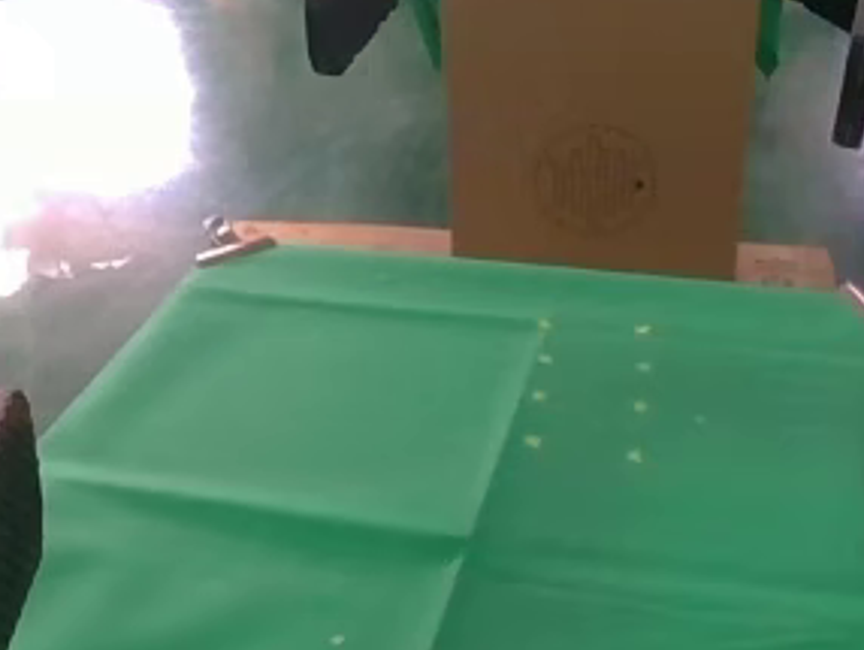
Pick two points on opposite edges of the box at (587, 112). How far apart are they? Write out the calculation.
Actual size ≈ 38.7 cm
Opposite edges: (447, 100), (748, 127)
Apparent size = √((748 - 447)² + (127 - 100)²) = 302 px
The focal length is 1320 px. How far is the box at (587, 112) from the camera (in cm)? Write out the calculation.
Distance from the camera = focal length × actual size / apparent size = 1320 × 38.7 / 302 = 169.2 cm
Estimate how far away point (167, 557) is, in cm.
80.9
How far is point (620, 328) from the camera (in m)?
1.036
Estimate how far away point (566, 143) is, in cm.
173.2
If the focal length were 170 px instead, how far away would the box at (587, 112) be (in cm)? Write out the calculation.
Distance from the camera = focal length × actual size / apparent size = 170 × 38.7 / 302 = 21.8 cm
